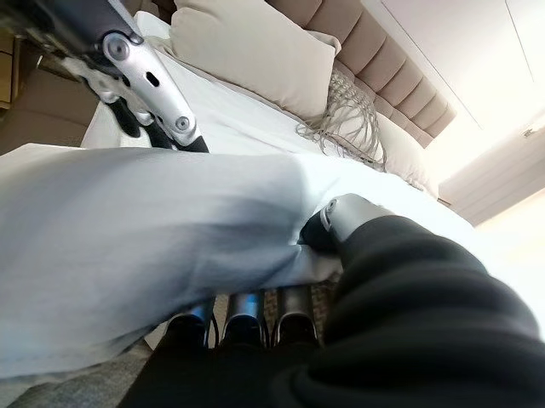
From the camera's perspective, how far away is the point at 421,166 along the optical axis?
1302 millimetres

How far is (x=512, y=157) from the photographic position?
6.683 feet

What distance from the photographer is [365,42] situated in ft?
3.672

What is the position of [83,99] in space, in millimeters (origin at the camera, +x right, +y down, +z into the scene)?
(-430, -253, 611)

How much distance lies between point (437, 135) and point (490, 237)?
3.927 feet

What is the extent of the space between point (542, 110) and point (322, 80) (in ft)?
6.552

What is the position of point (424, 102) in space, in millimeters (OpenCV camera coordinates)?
(868, -582, 1444)

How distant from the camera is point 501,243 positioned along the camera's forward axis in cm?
215.7

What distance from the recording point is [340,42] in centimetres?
107.9

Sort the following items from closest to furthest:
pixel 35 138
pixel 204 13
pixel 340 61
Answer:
pixel 35 138 → pixel 204 13 → pixel 340 61

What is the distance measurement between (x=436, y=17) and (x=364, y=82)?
479 millimetres

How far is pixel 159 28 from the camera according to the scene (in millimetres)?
715

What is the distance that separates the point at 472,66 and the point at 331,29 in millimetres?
1071

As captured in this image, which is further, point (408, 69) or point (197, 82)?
point (408, 69)

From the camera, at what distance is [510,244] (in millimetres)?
2117

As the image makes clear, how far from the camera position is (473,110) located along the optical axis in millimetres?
1799

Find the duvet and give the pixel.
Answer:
(154, 230)

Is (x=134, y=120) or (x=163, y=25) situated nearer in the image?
(x=134, y=120)
